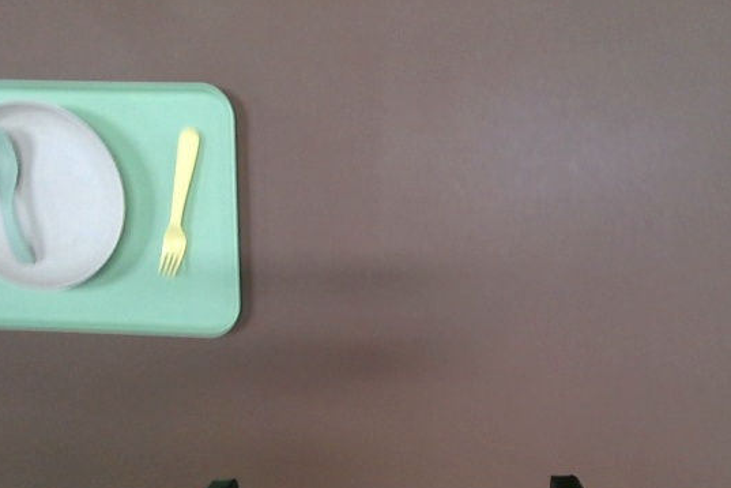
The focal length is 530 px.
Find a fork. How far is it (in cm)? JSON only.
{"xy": [180, 198], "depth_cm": 56.2}
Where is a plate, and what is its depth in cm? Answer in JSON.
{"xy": [75, 195], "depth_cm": 57.1}
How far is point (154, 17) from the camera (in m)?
0.54
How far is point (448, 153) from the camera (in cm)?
53.9
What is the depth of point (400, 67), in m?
0.53
